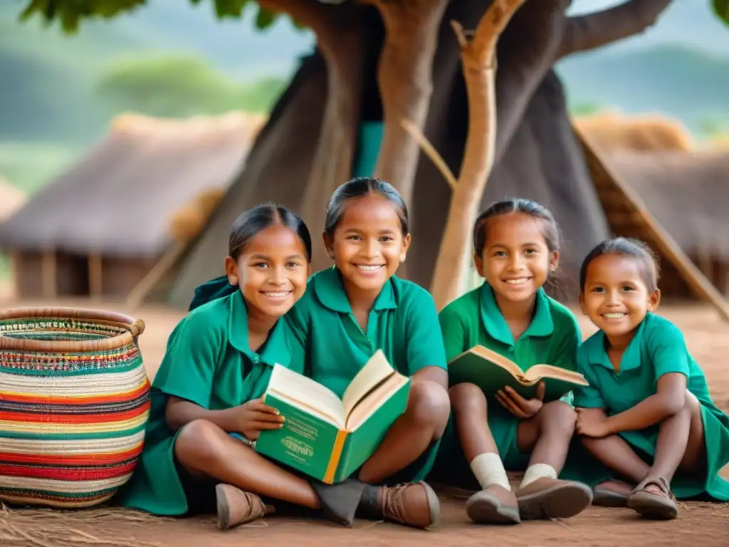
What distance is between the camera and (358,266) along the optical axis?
2.20 meters

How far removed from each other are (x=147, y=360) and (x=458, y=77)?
2.91 metres

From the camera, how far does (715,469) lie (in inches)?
88.3

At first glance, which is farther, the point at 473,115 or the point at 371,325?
the point at 473,115

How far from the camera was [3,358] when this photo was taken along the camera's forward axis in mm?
2023

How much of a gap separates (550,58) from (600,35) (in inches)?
14.0

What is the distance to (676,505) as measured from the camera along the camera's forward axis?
2.14 meters

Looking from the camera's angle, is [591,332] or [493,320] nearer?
[493,320]

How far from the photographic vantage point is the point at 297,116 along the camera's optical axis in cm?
677

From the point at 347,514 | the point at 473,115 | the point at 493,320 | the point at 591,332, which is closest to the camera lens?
the point at 347,514

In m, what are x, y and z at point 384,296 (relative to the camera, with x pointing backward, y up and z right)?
(-2.26, -0.06, 0.05)

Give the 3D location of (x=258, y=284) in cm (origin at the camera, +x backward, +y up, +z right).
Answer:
(-214, -3, -27)

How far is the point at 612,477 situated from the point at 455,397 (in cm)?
49

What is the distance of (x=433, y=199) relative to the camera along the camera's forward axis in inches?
232

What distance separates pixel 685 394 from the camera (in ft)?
7.22

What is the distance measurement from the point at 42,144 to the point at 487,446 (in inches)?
690

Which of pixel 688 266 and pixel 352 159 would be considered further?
pixel 688 266

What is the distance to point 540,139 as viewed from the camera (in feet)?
21.5

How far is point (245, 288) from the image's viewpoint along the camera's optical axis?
2160 millimetres

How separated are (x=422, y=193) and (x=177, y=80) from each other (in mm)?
16107

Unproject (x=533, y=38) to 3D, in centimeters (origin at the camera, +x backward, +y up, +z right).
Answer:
(-529, 148, 106)

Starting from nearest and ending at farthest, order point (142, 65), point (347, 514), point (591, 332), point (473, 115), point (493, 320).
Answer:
1. point (347, 514)
2. point (493, 320)
3. point (473, 115)
4. point (591, 332)
5. point (142, 65)

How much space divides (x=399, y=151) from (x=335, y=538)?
10.7 ft
